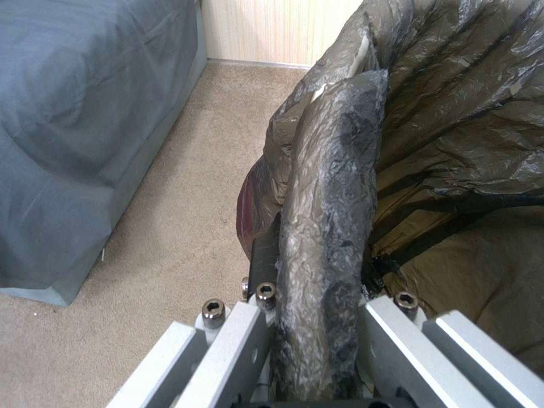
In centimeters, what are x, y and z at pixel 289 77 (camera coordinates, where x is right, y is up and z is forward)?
(6.8, 34.7, 98.5)

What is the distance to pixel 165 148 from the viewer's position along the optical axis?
79.6cm

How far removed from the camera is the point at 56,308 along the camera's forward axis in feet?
1.802

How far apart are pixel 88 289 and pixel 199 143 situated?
397mm

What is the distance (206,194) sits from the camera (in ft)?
2.304

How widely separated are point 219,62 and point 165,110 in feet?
1.411

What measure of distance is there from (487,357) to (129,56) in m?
0.646

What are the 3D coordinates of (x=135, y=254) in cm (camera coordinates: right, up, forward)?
(-30.3, -8.1, 61.2)

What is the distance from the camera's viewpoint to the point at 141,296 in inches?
22.06

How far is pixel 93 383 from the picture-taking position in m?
0.476

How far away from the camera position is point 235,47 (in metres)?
1.022

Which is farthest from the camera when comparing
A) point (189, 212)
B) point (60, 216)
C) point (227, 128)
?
point (227, 128)

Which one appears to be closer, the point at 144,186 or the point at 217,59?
the point at 144,186

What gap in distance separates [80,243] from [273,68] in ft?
2.591

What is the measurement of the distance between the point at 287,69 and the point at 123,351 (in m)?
0.841

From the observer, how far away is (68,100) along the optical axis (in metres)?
0.431

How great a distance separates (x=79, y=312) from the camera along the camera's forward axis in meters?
0.544

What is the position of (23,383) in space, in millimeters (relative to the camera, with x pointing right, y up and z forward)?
(-435, -234, 480)

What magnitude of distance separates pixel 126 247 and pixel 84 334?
15.5 cm

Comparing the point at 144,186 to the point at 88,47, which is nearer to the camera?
the point at 88,47

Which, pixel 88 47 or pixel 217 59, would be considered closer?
pixel 88 47

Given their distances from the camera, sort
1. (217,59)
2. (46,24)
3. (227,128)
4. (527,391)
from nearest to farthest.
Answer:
(527,391), (46,24), (227,128), (217,59)

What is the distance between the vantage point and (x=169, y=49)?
690 millimetres
